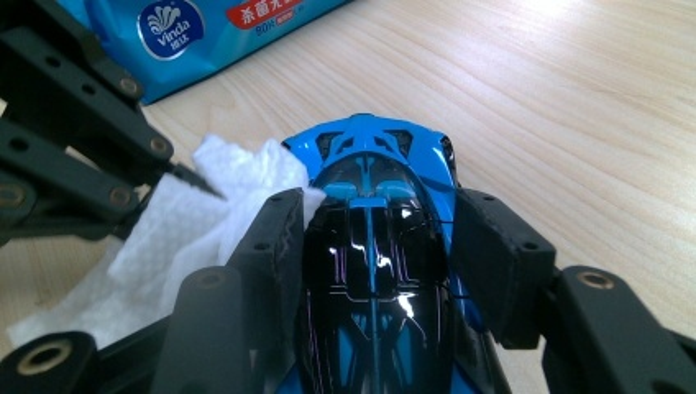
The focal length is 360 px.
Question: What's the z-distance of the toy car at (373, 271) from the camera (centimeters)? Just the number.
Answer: 8.3

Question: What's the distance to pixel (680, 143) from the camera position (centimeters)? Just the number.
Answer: 15.7

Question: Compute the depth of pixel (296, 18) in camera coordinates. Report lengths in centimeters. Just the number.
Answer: 22.5

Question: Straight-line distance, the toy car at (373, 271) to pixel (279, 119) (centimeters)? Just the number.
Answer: 12.3

